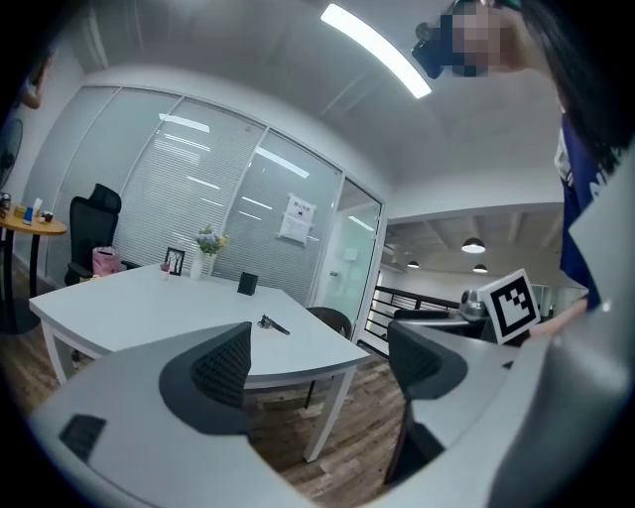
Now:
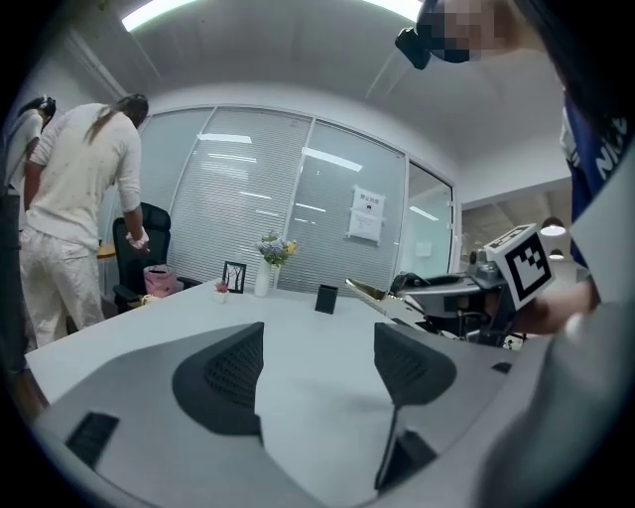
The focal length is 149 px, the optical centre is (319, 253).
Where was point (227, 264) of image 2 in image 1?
[169, 250]
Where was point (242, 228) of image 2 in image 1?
[184, 218]
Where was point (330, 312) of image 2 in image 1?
[250, 294]
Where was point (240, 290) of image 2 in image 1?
[178, 273]
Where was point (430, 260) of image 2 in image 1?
[355, 263]
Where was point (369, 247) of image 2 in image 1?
[296, 247]
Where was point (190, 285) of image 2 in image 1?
[132, 267]
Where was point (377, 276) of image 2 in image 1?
[300, 272]
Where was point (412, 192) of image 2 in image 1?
[342, 206]
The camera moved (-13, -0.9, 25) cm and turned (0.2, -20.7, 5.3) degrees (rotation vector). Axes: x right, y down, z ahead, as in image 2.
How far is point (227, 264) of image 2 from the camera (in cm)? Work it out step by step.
In image 1: (169, 250)
Lens distortion: too large to triangulate
Depth by eye ≈ 68.9 cm
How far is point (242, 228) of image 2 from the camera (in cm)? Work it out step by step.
In image 1: (184, 218)
Lens distortion: too large to triangulate
Depth by eye ≈ 110.7 cm
